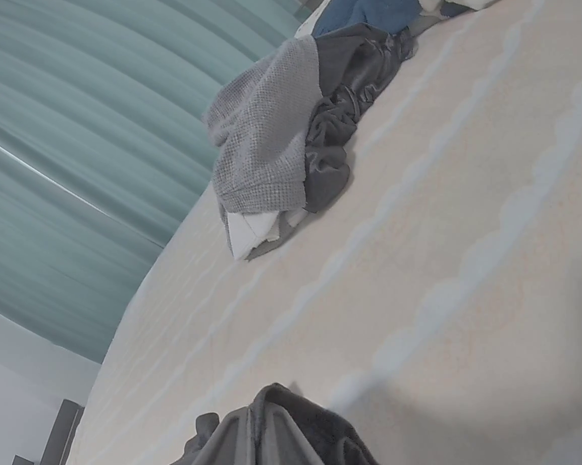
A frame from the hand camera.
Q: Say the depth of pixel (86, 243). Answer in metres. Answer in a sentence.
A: The depth is 1.44 metres.
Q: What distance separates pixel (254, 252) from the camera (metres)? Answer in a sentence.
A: It's roughly 0.27 metres from the lens.
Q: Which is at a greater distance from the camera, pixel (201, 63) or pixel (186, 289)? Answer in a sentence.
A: I think pixel (201, 63).
